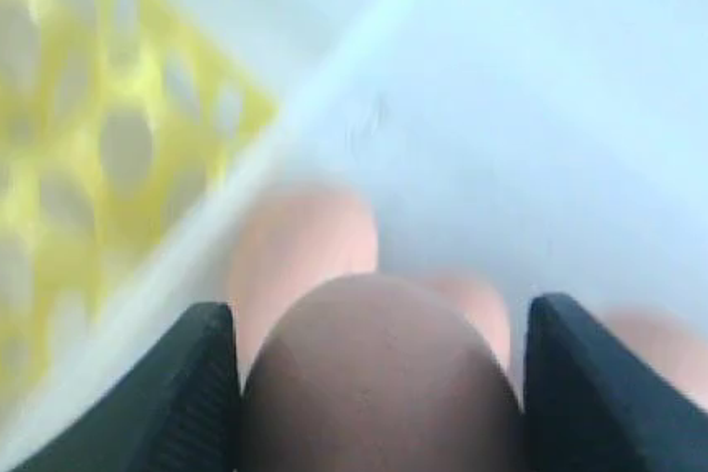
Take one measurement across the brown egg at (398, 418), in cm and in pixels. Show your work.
Actual size ≈ 3.8 cm
Edges: (243, 418), (520, 418)
Size in pixels = 520 − 243 = 277 px
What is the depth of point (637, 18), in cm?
33.0
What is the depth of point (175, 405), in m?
0.088
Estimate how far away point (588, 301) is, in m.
0.284
